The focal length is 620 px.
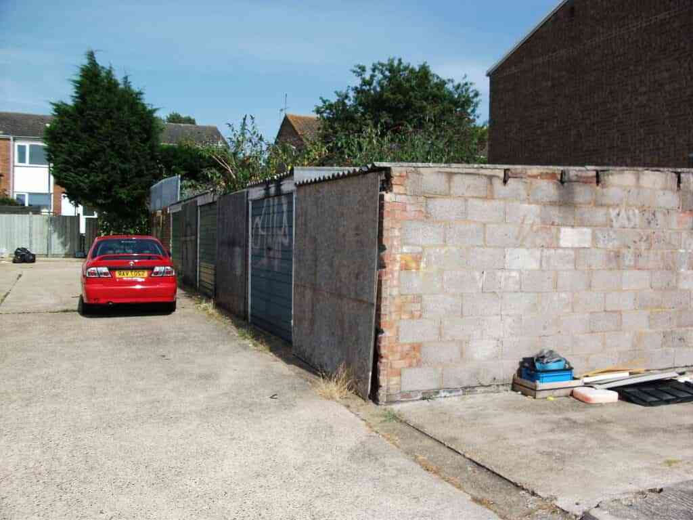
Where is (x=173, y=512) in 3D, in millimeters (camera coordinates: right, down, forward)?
(-1040, 1521, 3744)

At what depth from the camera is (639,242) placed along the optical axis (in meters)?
7.34

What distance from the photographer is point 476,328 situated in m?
6.44

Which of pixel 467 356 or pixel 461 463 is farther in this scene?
pixel 467 356

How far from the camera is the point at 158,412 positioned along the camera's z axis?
583 cm

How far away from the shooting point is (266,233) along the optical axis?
1002 cm

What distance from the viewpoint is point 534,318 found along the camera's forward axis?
22.1 ft

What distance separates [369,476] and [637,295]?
4.56 m

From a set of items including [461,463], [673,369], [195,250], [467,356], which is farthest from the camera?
[195,250]

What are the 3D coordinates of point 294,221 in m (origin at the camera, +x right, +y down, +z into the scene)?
(-0.70, -0.52, 8.46)

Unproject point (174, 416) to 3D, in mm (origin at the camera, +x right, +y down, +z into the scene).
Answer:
(-1575, 1432, 5715)

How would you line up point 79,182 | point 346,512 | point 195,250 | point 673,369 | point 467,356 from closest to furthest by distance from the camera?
point 346,512
point 467,356
point 673,369
point 195,250
point 79,182

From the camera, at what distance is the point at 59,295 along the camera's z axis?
1482 centimetres

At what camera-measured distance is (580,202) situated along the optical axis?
6938 millimetres

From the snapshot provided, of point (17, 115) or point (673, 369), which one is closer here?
point (673, 369)

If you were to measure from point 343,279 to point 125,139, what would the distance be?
25.8m

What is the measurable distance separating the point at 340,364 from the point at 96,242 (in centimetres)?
725

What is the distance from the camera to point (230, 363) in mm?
7988

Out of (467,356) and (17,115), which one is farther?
(17,115)

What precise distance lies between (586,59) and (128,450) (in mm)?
18596

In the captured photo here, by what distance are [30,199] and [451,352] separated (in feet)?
137

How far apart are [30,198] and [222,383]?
131ft

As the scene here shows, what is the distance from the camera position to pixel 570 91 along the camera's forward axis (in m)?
19.8
